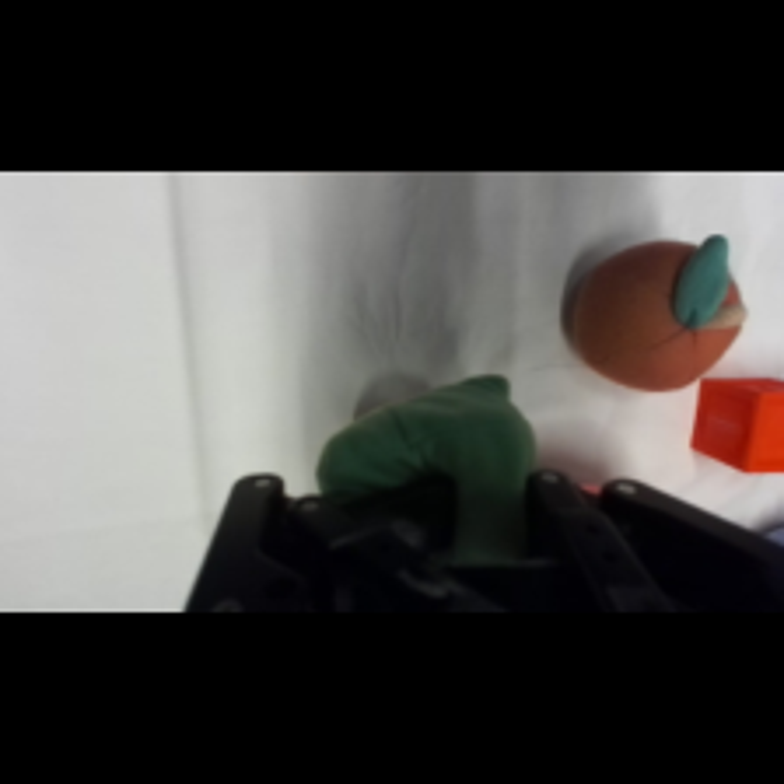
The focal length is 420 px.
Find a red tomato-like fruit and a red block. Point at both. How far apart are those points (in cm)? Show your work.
Red tomato-like fruit: at (652, 316), depth ≈ 24.8 cm
Red block: at (740, 421), depth ≈ 29.1 cm
Gap across the image ≈ 10.8 cm
Depth gap = 29.1 − 24.8 = 4.3 cm
Straight-line distance = √(gap across the image² + depth gap²) = √(10.8² + 4.3²) = 11.6 cm
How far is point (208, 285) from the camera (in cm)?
29.6
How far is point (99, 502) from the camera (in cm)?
32.9
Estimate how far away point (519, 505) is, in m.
0.12
